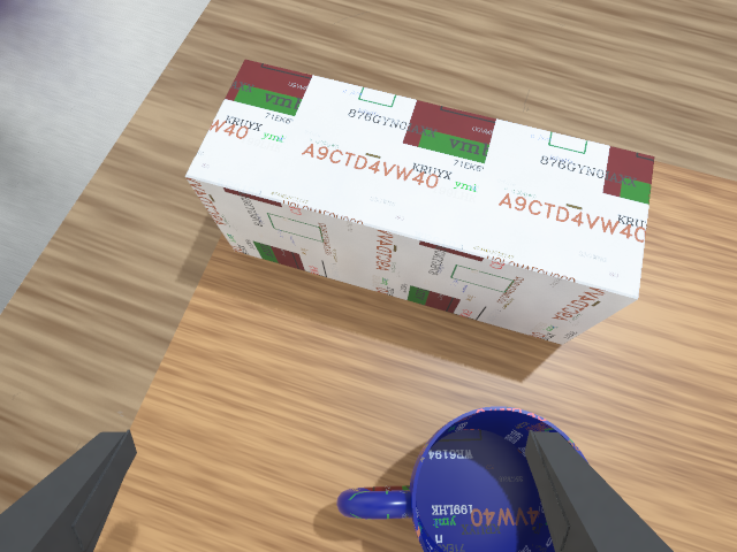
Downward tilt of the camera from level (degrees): 69
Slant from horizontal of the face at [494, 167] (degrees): 0
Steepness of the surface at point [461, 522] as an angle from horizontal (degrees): 0
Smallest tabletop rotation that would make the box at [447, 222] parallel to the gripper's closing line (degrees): 17
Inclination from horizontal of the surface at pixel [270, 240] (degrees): 90
